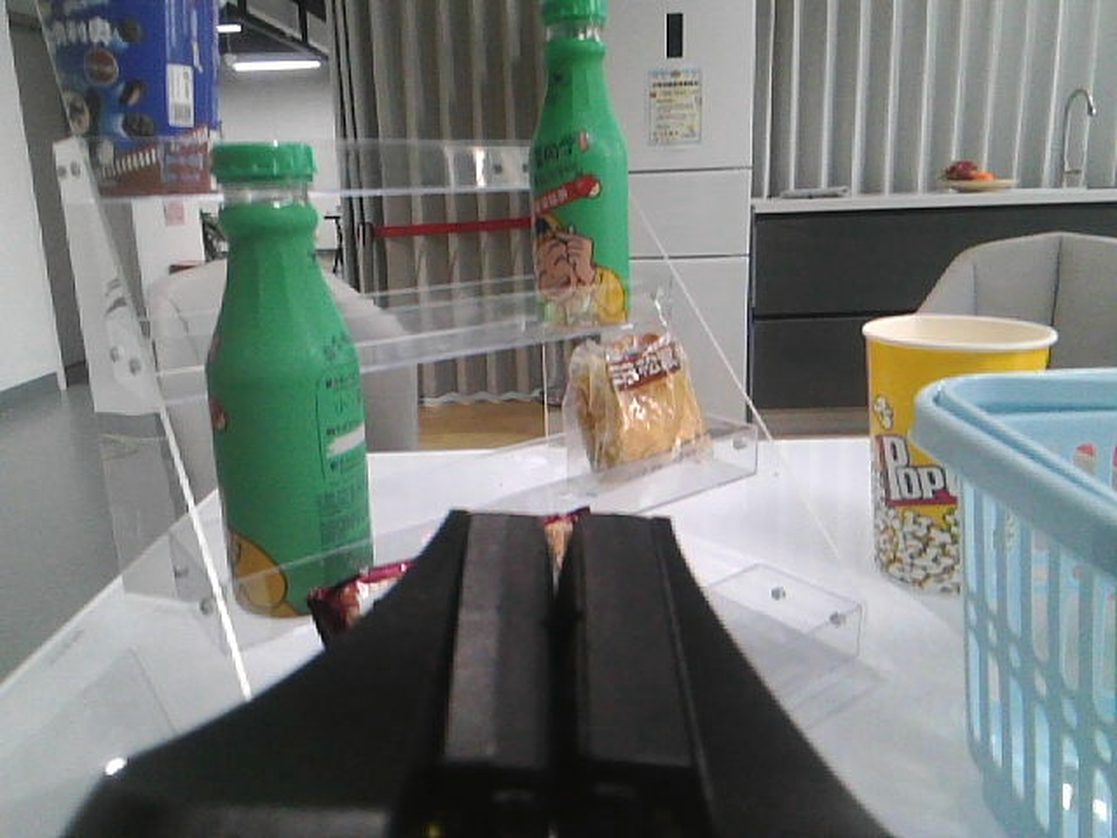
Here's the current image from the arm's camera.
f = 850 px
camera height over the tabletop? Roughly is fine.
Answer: about 29 centimetres
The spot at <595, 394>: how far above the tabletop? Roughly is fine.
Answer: about 16 centimetres
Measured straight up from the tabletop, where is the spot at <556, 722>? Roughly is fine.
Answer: about 24 centimetres
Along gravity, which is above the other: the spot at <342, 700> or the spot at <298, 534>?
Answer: the spot at <342, 700>
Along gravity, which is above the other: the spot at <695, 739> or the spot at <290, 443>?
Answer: the spot at <695, 739>
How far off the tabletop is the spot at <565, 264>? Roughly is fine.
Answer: about 23 centimetres
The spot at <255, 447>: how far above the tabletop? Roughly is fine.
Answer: about 18 centimetres
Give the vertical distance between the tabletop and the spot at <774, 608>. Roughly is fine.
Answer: about 0 centimetres
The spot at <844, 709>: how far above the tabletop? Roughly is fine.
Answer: about 0 centimetres
